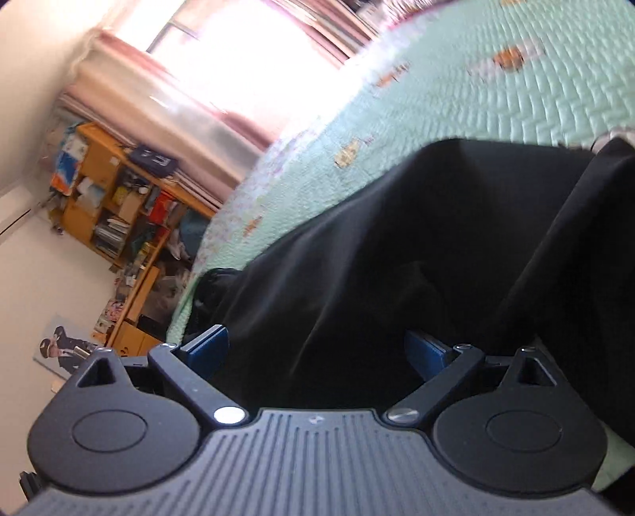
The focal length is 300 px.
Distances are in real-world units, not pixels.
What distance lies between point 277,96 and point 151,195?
4.432 feet

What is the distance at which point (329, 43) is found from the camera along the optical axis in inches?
77.68

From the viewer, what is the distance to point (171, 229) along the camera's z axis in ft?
7.562

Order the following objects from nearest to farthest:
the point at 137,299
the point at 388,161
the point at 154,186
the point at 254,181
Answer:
1. the point at 388,161
2. the point at 254,181
3. the point at 137,299
4. the point at 154,186

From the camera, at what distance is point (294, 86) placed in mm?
2221

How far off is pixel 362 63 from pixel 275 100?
1356 mm

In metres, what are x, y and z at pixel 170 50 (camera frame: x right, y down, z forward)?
(-1.601, -2.269, 2.319)

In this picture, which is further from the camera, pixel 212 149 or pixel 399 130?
pixel 212 149

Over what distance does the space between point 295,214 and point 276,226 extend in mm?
79

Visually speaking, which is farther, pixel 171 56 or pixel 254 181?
pixel 171 56

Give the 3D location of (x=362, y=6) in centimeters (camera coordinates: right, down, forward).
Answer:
(34.0, -196.2, 165.2)

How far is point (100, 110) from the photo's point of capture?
1892mm

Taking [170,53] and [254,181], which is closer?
[254,181]

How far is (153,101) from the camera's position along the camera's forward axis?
6.547ft

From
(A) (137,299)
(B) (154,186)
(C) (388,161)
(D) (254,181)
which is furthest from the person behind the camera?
(B) (154,186)

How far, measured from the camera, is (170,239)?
2349 millimetres

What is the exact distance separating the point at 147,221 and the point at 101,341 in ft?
3.611

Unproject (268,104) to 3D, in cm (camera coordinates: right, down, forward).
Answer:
(-43.2, -133.2, 226.6)

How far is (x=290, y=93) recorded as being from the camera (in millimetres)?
2244

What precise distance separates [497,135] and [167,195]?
2.414m

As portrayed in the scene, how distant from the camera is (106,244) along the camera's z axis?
225.8 cm

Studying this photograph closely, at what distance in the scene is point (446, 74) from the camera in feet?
1.478

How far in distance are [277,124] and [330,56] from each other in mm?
762
